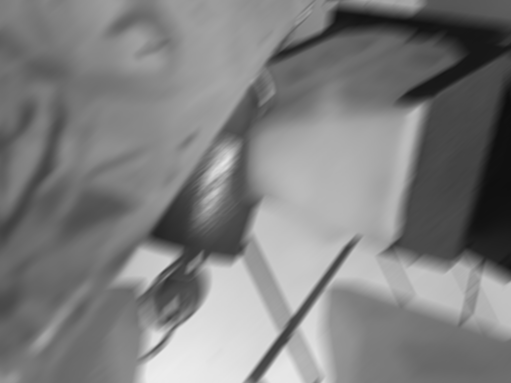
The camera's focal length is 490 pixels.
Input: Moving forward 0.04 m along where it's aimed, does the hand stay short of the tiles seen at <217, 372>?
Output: no
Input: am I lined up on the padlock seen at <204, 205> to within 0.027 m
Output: yes
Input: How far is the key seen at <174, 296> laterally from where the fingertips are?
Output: left by 0.013 m
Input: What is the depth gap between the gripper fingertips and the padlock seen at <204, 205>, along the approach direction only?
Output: about 0.012 m
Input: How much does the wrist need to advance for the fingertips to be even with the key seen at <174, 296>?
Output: about 0.008 m
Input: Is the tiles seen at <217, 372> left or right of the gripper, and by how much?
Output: left by 0.004 m
